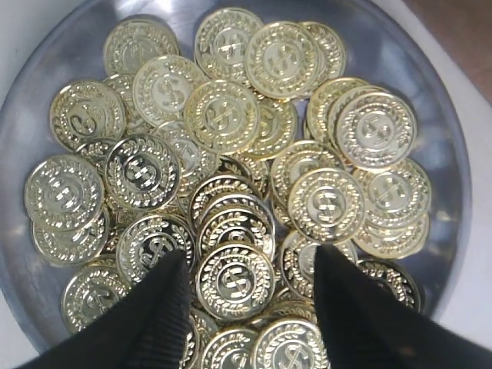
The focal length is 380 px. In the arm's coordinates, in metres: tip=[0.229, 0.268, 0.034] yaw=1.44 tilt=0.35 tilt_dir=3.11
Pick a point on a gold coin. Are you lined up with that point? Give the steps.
Gold coin: pixel (282, 51)
Where the gripper would land: (250, 247)
Error right in the image ≈ 0.012 m
Error up in the image ≈ 0.085 m
Image right, in the arm's axes = (cos(yaw), sin(yaw)) = (cos(1.44), sin(1.44)) = (0.130, 0.991)
Image up, in the arm's axes = (-sin(yaw), cos(yaw)) = (-0.991, 0.130)
Move = error right × image right + error up × image up = 0.012 × (0.130, 0.991) + 0.085 × (-0.991, 0.130) = (-0.083, 0.023) m
Target = tip + move = (0.229, 0.268) + (-0.083, 0.023) = (0.146, 0.291) m
Length of the move = √((-0.083)² + 0.023²) = 0.086 m
Lined up (within 0.02 m)? 0.086 ≥ 0.02, so no
